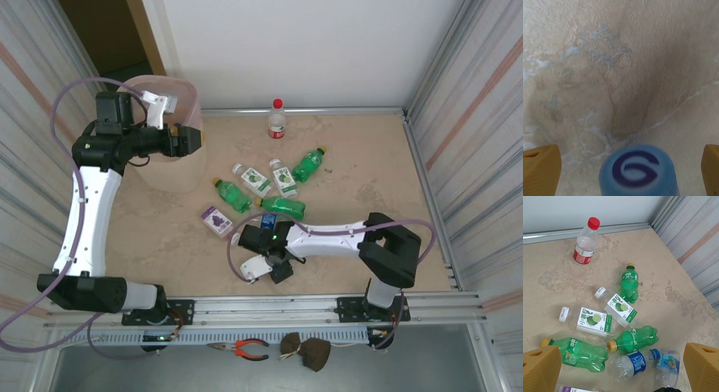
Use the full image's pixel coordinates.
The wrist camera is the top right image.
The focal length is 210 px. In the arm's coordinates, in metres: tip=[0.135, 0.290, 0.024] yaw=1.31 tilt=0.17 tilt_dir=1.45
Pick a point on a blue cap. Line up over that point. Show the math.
Blue cap: at (639, 174)
Where the gripper would land: (631, 154)
Offset right in the picture ~ 0.002 m
Offset up in the picture ~ 0.001 m
Picture right, in the arm's axes = (cos(yaw), sin(yaw)) = (cos(1.31), sin(1.31)) = (0.258, 0.966)
Picture up, in the arm's axes = (-sin(yaw), cos(yaw)) = (-0.966, 0.258)
Move = offset right * picture right + offset up * picture up = 0.002 * (0.258, 0.966) + 0.001 * (-0.966, 0.258) = (0.000, 0.002) m
Goal = tip + move = (0.135, 0.290) + (0.000, 0.002) = (0.135, 0.292) m
Length of the move = sqrt(0.000**2 + 0.002**2) = 0.002 m
Lined up to begin with (within 0.02 m)? 0.002 < 0.02, so yes
